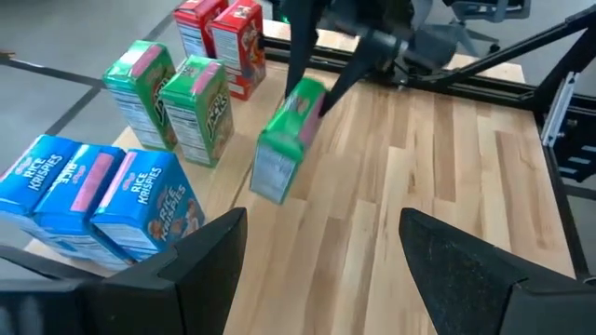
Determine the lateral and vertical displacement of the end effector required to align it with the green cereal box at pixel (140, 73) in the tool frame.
Left: 18.6 centimeters / up: 4.3 centimeters.
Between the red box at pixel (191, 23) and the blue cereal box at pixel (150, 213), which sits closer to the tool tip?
The blue cereal box.
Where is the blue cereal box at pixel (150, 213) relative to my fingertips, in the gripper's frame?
Left: 12.8 centimeters / down: 5.7 centimeters / forward: 11.3 centimeters.
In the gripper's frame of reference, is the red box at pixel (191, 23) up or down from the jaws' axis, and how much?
Up: 10.3 centimeters.
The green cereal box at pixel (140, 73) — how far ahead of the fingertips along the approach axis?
24.6 centimeters.
